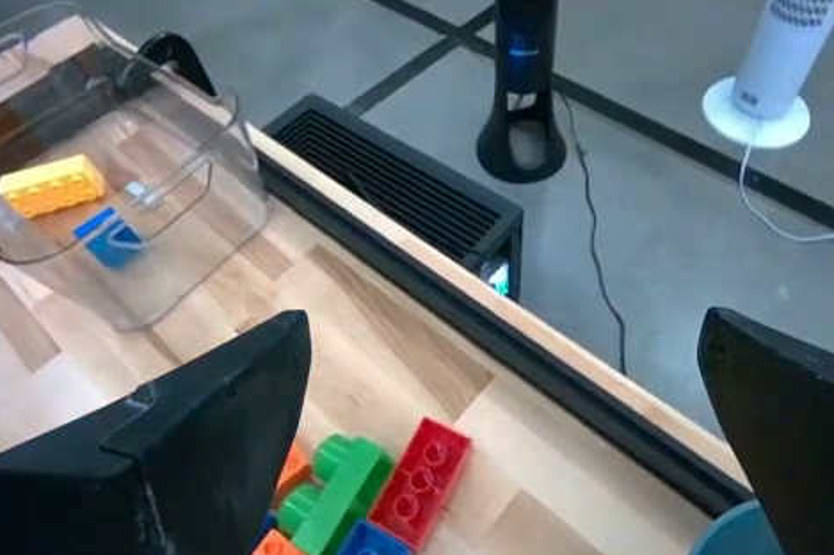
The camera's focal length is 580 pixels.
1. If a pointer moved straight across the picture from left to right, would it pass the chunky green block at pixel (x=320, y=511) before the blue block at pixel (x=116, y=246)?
no
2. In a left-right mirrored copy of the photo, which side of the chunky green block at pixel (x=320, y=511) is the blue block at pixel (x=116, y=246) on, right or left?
right
